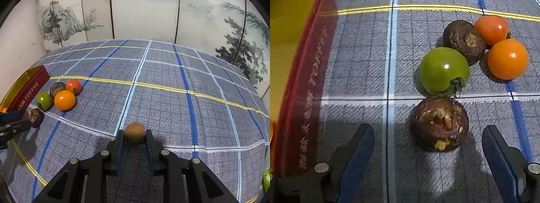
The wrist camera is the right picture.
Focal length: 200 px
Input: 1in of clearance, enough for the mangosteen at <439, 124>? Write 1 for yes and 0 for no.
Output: 0
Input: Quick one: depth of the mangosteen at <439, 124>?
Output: 4.8in
